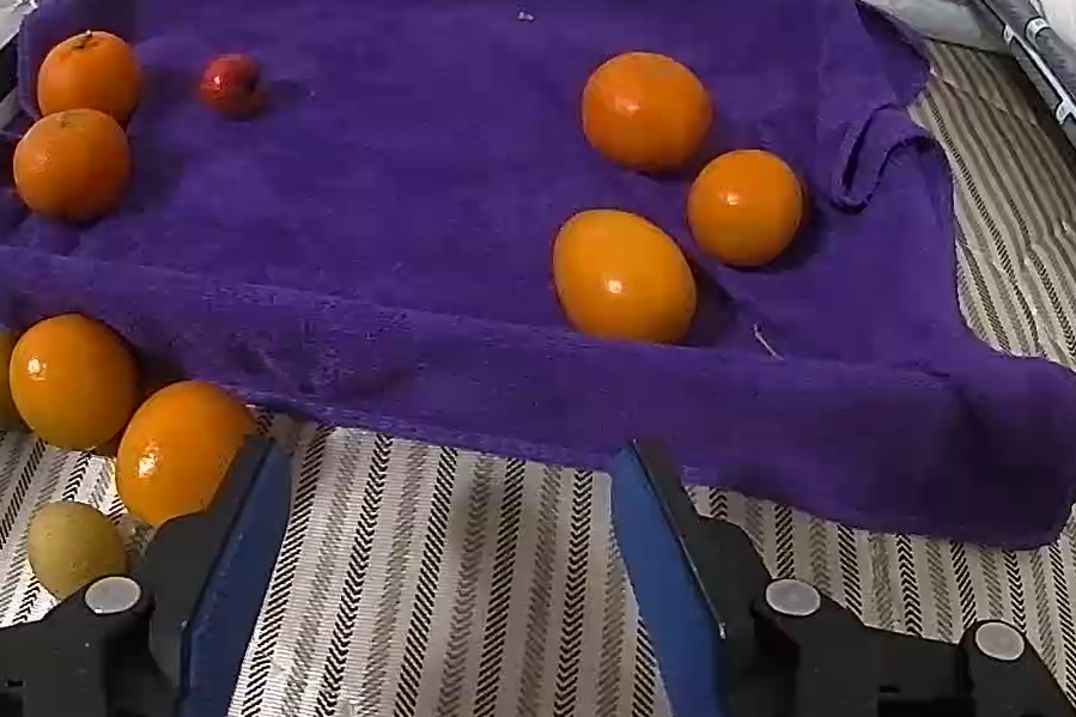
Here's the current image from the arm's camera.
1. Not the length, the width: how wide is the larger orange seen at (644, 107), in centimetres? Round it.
Around 4 centimetres across.
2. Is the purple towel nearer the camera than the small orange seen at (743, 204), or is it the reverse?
The small orange sits closer.
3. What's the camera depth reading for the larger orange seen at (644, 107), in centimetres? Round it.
20 centimetres or so.
